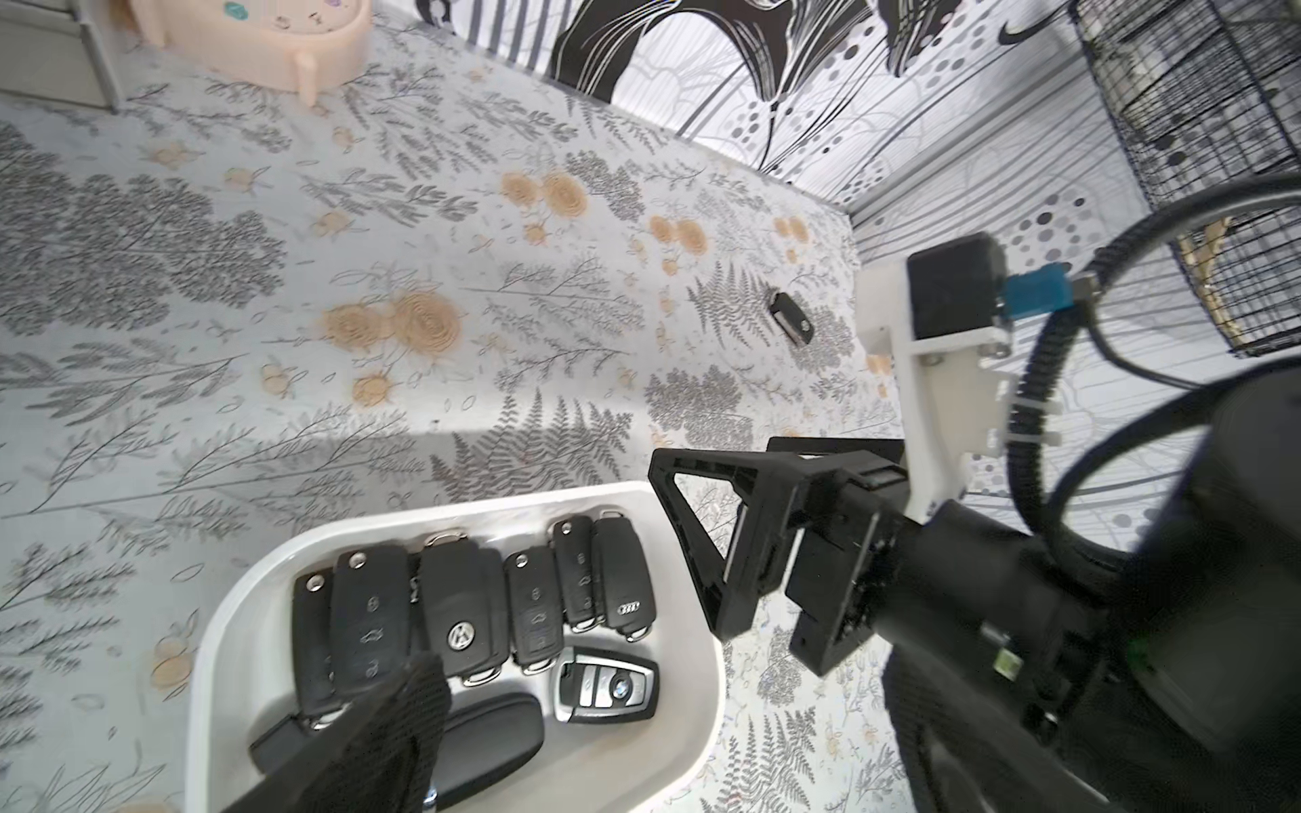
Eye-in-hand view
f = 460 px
In camera-relative terms, what left/right, up/down and forward/back movement carries the chrome-ended fob at (x=607, y=684) to the position of the key at (x=530, y=566)? (Unit: millimeters) Positive means left and down and forward.
Answer: (47, -75, -9)
Is the key slimmer than 49 mm? (yes/no)
Answer: yes
